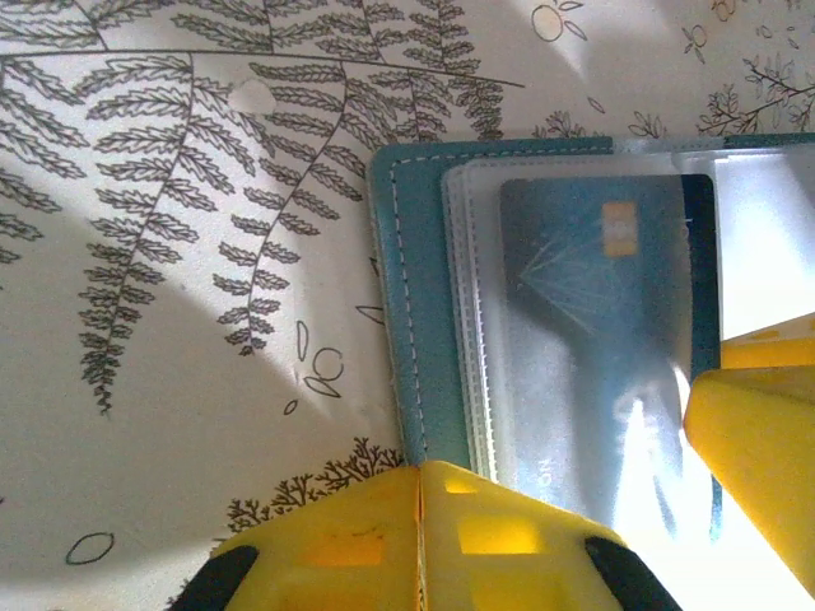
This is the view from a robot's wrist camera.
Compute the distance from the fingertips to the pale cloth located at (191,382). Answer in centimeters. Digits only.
4.6

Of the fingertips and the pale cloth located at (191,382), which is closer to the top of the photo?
the pale cloth located at (191,382)

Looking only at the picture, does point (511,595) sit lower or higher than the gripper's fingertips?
lower

